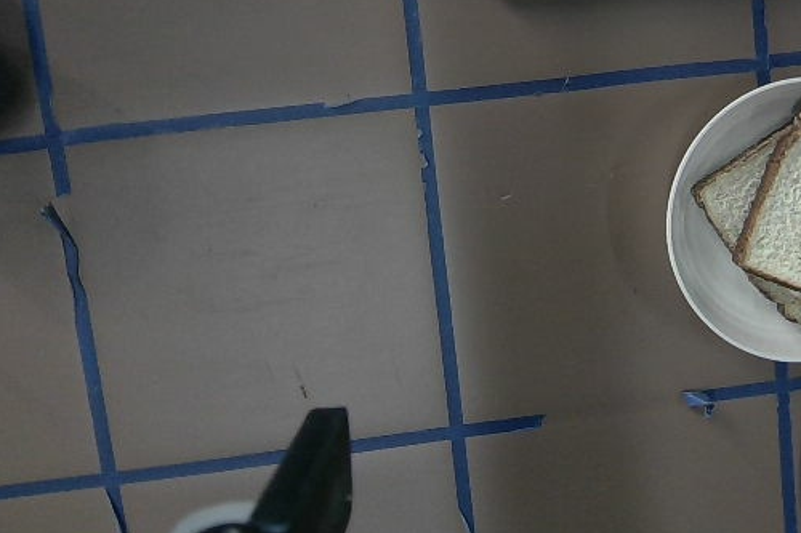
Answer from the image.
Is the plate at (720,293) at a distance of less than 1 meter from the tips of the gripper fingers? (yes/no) Yes.
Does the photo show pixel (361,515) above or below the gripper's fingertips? Below.
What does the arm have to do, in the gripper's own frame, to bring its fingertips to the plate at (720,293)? 13.3 cm to the right / 8.0 cm down / 36.5 cm forward.
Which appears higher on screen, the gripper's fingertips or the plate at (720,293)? The plate at (720,293).
